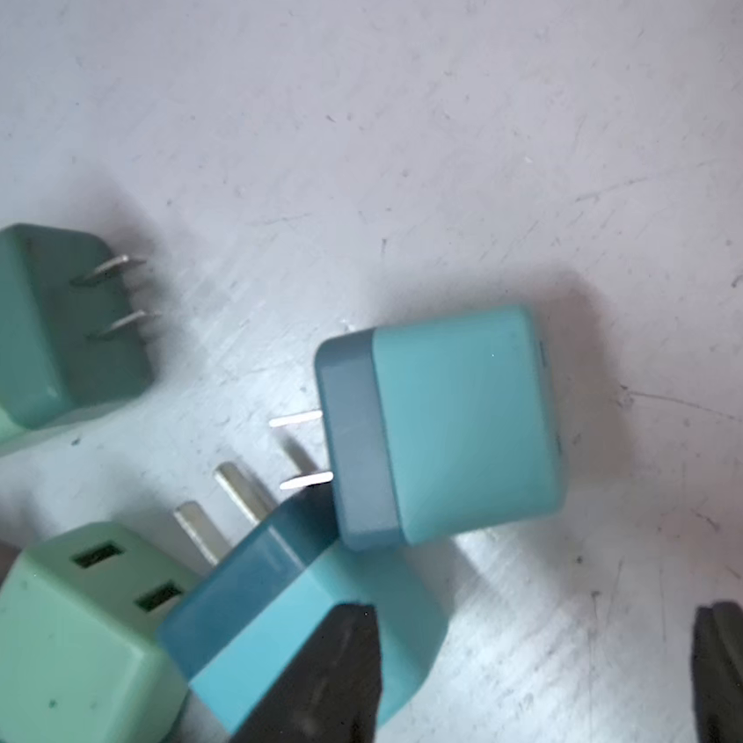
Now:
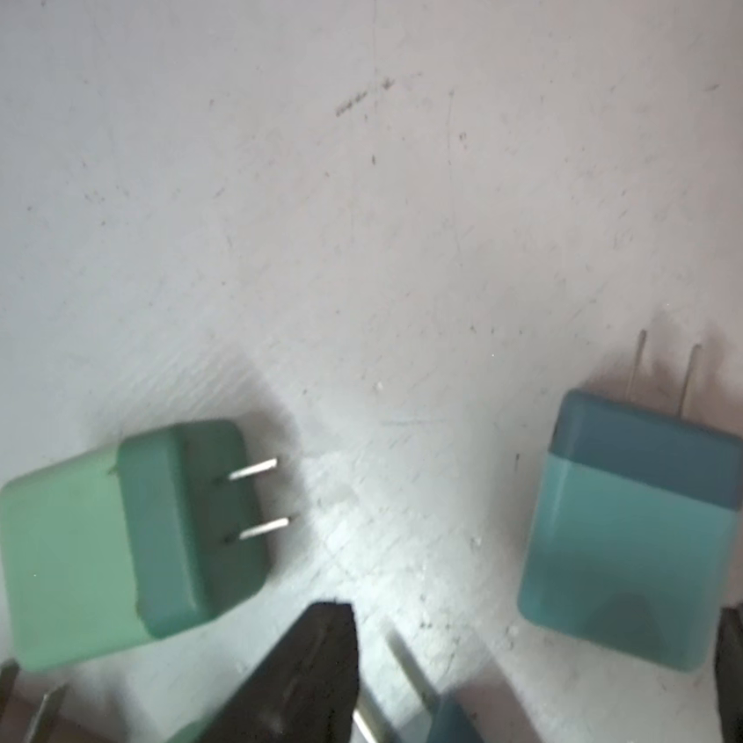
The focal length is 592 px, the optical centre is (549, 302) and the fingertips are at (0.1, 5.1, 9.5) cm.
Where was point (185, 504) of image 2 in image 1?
[37, 301]
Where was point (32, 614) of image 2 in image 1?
out of view
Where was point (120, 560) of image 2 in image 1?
out of view
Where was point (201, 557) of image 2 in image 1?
[59, 350]
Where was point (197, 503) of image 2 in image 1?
[50, 301]
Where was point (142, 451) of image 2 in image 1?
out of view
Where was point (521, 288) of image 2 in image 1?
[375, 69]
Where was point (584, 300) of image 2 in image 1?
[439, 73]
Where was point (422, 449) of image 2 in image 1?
[290, 246]
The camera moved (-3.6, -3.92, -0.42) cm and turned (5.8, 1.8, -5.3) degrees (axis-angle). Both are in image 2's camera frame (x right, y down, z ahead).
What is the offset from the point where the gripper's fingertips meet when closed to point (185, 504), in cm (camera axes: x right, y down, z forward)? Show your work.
Match in image 1: (37, 301)
Lens distortion: small
Corrected for the turn = (37, 301) rotated by (-5.8, -1.8, 5.3) degrees = (3, 312)
Parallax in y = 312 - 504 = -192 px
Pixels from centre = 312 - 302 = 10 px
Depth = (focal length × move down - pixels from centre × move ahead) / parallax = (592 × (-3.92) - 10 × (-0.42)) / (-192) = (-2320.64 - (-4.2)) / (-192) = -2316.44 / (-192) = 12.1 cm
Right of the camera ≈ -7.4 cm
Down from the camera ≈ 3.9 cm
Offset = (right, down, depth) - fingertips = (-7.4, 3.9, 12.1) - (0.1, 5.1, 9.5) = (-7.5, -1.2, 2.6) cm
Is that point where the fingertips would close? no
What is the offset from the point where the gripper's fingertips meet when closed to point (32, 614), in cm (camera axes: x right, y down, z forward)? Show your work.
Match in image 1: out of view, so can't triangulate
Depth by eye ≈ 12.6 cm
Right of the camera ≈ -11.0 cm
Down from the camera ≈ 6.2 cm
Offset = (right, down, depth) - fingertips = (-11.0, 6.2, 12.6) - (0.1, 5.1, 9.5) = (-11.1, 1.1, 3.1) cm
Is that point where the fingertips would close? no
